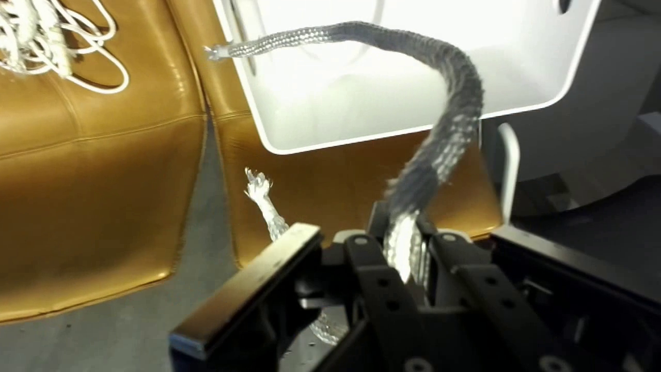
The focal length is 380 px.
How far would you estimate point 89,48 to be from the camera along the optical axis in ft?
1.696

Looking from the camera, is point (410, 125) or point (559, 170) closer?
point (410, 125)

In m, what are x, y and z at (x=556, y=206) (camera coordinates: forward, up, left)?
(1.343, -0.071, -0.805)

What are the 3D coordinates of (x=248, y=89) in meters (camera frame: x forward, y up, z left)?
(0.428, 0.110, 0.092)

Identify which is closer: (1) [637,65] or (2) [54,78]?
(2) [54,78]

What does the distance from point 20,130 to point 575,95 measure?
122.7cm

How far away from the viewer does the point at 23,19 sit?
1.573ft

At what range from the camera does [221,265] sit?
2.036 ft

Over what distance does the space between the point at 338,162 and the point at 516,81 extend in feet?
0.870

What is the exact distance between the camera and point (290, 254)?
11.7 centimetres

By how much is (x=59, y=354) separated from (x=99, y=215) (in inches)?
8.49

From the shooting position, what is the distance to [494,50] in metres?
0.555

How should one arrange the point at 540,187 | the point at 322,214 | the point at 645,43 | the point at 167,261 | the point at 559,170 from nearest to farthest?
the point at 167,261 < the point at 322,214 < the point at 645,43 < the point at 559,170 < the point at 540,187

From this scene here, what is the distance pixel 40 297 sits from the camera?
0.472 m

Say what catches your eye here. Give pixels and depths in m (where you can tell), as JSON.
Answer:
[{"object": "white bin", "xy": [331, 117], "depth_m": 0.535}, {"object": "braided rope", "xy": [466, 88]}]

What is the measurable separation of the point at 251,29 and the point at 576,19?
37.0 cm

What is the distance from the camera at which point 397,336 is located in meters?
0.078

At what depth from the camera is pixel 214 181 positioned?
2.427 feet
